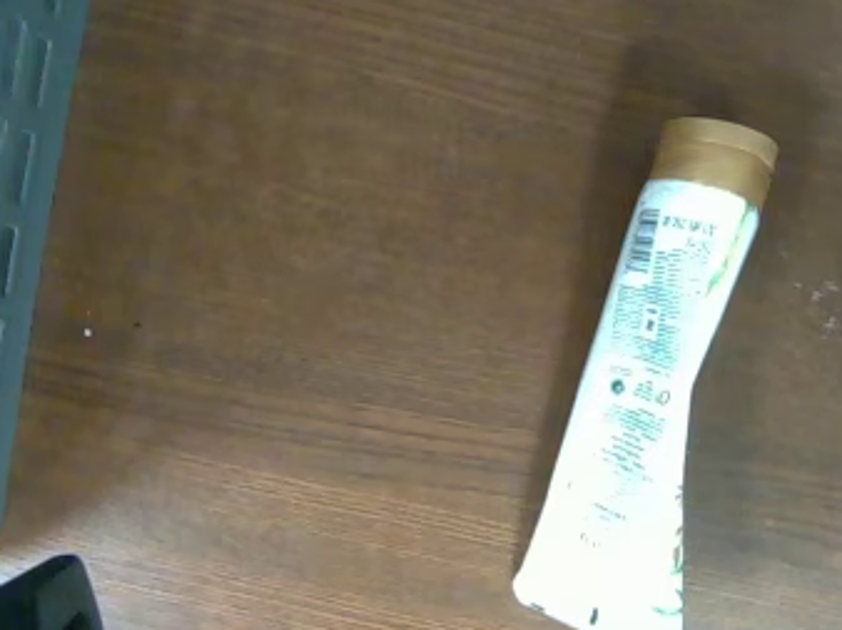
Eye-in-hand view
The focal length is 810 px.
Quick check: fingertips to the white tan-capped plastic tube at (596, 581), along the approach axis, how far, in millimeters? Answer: 174 millimeters
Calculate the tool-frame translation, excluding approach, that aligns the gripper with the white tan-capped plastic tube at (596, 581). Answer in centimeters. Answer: 3.8 centimeters right, then 16.9 centimeters down
